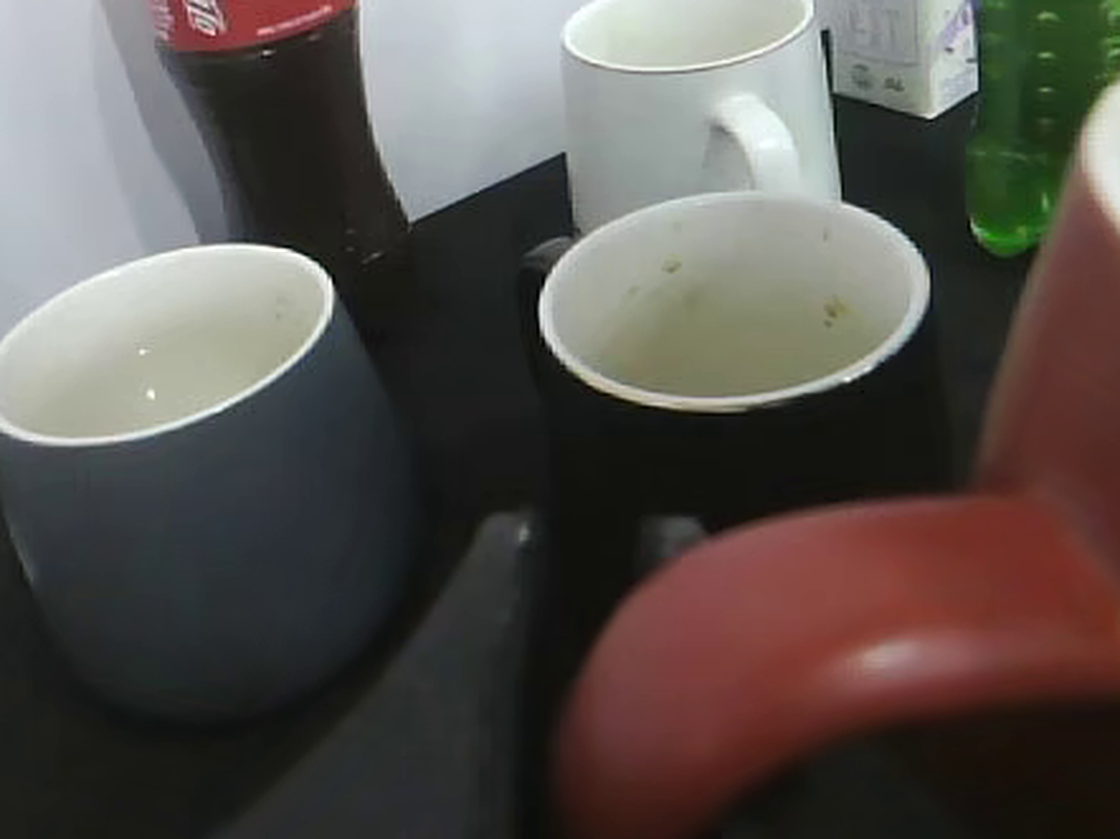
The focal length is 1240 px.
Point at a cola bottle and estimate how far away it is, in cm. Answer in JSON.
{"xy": [259, 11], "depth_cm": 34.4}
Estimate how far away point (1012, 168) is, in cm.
38.4
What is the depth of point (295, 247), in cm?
38.6
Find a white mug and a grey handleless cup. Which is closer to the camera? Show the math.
White mug: pixel (700, 87), depth ≈ 35.7 cm
Grey handleless cup: pixel (193, 470), depth ≈ 24.9 cm
Depths: 24.9 < 35.7
Closer: grey handleless cup
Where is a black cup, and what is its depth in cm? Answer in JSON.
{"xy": [738, 328], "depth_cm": 29.6}
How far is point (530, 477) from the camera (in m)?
0.333
